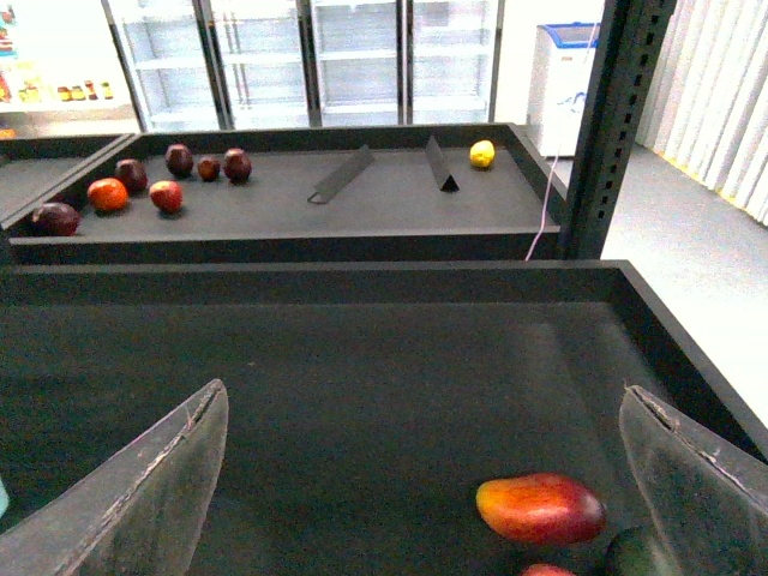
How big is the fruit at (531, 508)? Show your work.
Actual size ≈ 12.1 cm
Endpoints: (479, 508), (604, 508)
Size in the image = 604 − 479 = 125 px
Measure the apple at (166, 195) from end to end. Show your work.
Actual size ≈ 7.5 cm
Endpoints: (166, 181), (166, 213)
Size in the image = 213 − 181 = 32 px
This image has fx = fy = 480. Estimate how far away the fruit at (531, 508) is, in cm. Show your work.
Distance from the camera = focal length × actual size ÷ size in the image = 480 × 12.1 ÷ 125 = 46.5 cm
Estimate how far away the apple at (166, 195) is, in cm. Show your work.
Distance from the camera = focal length × actual size ÷ size in the image = 480 × 7.5 ÷ 32 = 112.5 cm
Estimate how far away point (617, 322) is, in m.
0.79
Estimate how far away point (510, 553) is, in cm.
46.7
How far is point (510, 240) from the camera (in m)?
0.90
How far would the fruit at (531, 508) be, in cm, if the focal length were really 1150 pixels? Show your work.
Distance from the camera = focal length × actual size ÷ size in the image = 1150 × 12.1 ÷ 125 = 111.3 cm
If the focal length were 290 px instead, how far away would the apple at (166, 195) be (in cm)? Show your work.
Distance from the camera = focal length × actual size ÷ size in the image = 290 × 7.5 ÷ 32 = 68.0 cm
